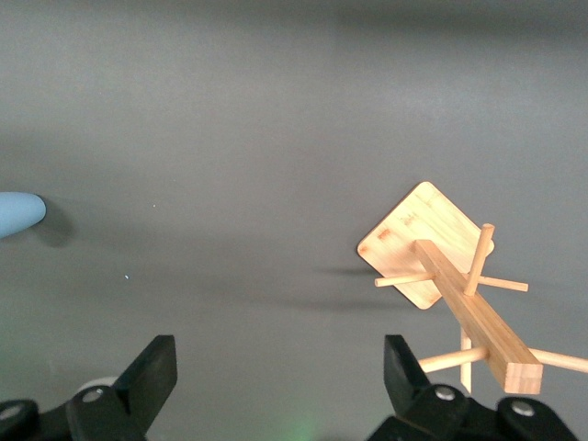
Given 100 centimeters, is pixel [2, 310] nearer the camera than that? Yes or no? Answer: yes
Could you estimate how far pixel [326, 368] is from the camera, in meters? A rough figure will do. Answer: Looking through the camera, pixel [326, 368] is about 0.65 meters away.
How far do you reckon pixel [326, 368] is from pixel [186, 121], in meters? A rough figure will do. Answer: The distance from pixel [326, 368] to pixel [186, 121] is 0.50 meters.
